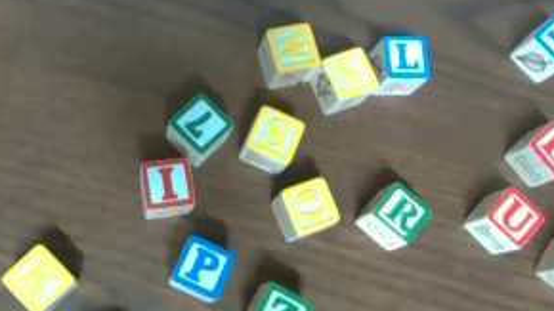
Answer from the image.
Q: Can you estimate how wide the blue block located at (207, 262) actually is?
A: around 1.2 inches
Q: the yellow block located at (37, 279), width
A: around 1.2 inches
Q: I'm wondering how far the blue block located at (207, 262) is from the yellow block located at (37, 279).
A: around 3.9 inches
